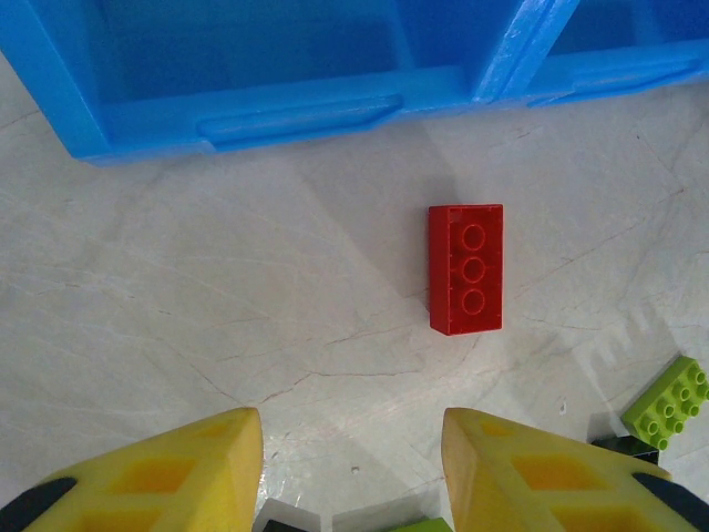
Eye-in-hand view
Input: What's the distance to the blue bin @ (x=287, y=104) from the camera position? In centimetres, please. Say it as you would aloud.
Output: Fifteen centimetres.
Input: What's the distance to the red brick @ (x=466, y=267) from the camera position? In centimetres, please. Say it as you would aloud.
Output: Twenty-two centimetres.
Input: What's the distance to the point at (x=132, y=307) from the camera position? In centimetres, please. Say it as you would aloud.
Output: Nineteen centimetres.
